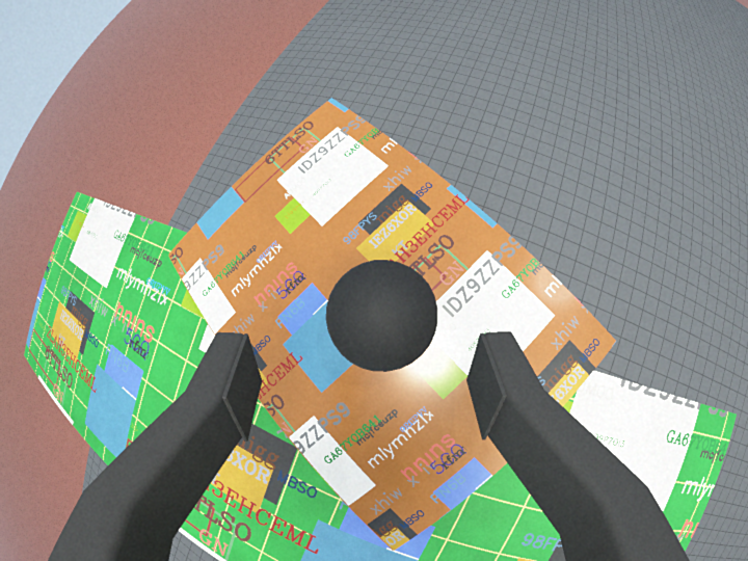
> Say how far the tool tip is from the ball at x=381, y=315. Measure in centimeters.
1.6 cm.
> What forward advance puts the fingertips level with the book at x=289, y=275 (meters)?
0.070 m.
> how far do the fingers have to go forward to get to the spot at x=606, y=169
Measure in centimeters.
11.1 cm.
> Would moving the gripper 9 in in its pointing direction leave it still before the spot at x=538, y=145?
No.
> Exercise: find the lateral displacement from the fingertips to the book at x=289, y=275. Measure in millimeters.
37 mm to the left.
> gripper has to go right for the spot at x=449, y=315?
Yes.
